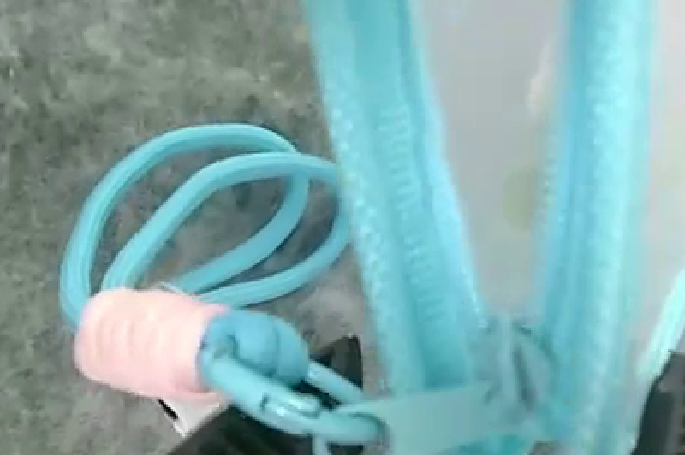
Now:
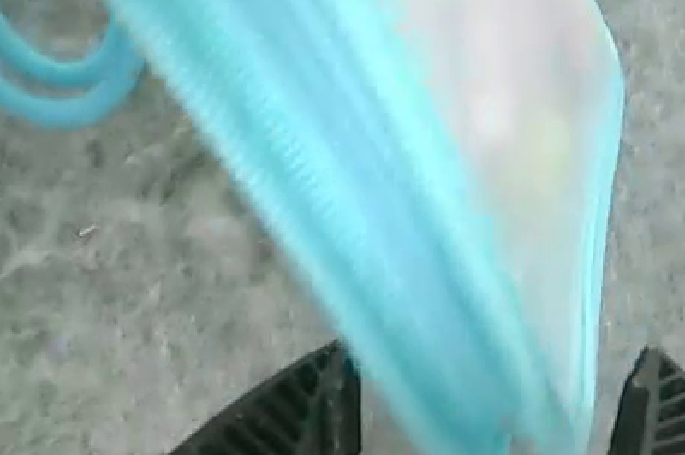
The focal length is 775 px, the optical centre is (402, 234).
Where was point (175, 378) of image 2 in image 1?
hidden
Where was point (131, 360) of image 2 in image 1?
hidden
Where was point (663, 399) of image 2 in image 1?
on the gripper
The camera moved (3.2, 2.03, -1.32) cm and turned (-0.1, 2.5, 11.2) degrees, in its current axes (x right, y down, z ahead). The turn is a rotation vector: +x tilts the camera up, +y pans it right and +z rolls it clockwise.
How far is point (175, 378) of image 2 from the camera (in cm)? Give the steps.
In image 1: hidden, so can't triangulate
Depth: about 21.3 cm
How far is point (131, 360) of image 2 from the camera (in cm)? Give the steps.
In image 1: hidden, so can't triangulate
Depth: about 20.8 cm
